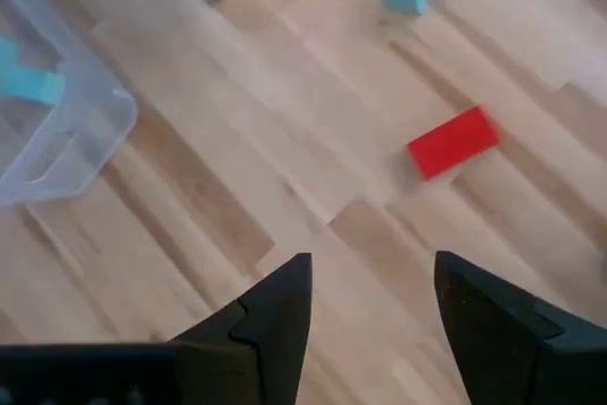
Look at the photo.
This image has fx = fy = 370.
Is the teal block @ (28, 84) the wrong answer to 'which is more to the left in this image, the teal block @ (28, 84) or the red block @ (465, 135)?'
No.
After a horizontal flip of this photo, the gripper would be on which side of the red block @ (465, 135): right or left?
Right.
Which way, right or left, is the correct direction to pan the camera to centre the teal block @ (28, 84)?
Left.
